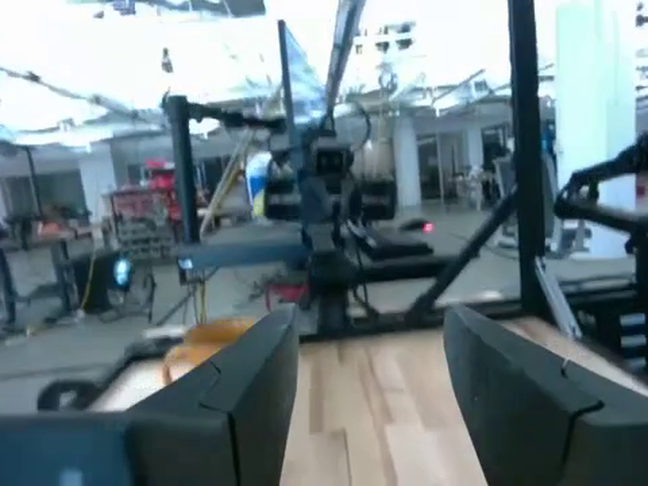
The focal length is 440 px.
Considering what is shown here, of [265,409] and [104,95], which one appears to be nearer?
[265,409]

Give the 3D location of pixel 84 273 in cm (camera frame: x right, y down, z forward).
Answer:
(-199.2, 25.4, 365.7)

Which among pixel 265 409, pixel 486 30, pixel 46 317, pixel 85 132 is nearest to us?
pixel 265 409

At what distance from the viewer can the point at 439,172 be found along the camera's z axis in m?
4.36

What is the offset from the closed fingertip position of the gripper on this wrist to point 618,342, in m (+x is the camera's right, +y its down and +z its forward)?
(0.594, 0.184, 0.766)

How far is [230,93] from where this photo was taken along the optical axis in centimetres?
425.0

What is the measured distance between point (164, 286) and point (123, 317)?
57.6 cm

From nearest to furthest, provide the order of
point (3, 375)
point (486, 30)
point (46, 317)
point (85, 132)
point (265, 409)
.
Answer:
point (265, 409) < point (3, 375) < point (46, 317) < point (486, 30) < point (85, 132)

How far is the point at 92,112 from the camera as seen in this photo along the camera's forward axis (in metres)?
4.24

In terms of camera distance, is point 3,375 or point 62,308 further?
point 62,308

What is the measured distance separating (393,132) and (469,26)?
116.2 cm

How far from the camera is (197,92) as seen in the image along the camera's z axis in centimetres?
423.7

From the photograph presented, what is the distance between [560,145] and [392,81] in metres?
1.68

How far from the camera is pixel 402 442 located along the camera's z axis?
0.49m

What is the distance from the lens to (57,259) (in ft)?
12.20

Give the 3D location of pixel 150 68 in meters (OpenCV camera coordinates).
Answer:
(-1.624, -1.638, 4.126)

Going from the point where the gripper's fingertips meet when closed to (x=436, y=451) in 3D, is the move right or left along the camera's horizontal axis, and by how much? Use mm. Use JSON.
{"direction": "right", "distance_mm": 110}

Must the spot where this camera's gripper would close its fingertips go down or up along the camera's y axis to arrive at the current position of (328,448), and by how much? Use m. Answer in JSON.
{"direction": "down", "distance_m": 0.212}

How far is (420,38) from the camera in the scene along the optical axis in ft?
13.18

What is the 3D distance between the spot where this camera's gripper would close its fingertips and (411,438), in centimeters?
44.1

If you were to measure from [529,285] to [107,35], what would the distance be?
14.362ft

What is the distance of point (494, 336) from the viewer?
0.08 metres

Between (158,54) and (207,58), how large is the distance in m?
0.44

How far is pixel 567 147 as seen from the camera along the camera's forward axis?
3.12m

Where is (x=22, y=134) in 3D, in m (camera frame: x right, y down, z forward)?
(-2.897, -1.043, 4.231)

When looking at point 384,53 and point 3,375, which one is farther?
point 384,53

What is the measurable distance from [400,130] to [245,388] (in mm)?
4412
